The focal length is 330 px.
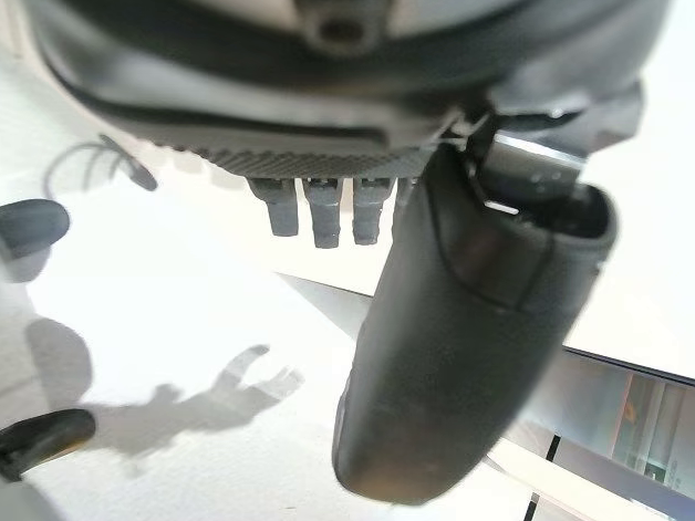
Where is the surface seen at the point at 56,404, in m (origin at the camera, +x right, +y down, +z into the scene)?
(-0.434, 0.216, 0.520)

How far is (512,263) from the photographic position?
4.4 cm

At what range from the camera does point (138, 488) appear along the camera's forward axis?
566mm

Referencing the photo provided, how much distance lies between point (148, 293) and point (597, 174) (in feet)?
2.063

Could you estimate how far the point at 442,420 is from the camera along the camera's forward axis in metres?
0.062

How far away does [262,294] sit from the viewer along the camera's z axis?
0.668 meters

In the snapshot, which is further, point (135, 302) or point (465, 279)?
point (135, 302)

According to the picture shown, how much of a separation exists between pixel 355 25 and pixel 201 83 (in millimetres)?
24

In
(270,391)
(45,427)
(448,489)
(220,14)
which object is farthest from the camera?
(270,391)

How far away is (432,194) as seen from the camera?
0.051 meters

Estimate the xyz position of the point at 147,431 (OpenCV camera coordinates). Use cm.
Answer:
(-33.1, 28.6, 57.1)

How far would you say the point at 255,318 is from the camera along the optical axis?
2.173 feet

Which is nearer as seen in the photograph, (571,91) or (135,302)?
(571,91)

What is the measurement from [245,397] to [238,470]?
0.146 m

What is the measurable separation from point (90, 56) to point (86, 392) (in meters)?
0.655

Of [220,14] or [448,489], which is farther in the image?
[448,489]

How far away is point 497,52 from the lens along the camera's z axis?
4.5cm

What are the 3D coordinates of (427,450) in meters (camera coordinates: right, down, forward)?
(0.017, 0.040, 0.069)

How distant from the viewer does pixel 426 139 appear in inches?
2.32

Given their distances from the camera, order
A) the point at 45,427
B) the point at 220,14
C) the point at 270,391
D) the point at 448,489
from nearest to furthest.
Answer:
the point at 220,14, the point at 448,489, the point at 45,427, the point at 270,391

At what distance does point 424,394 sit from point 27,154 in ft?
2.212

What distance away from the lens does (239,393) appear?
0.651m

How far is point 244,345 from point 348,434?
617 millimetres
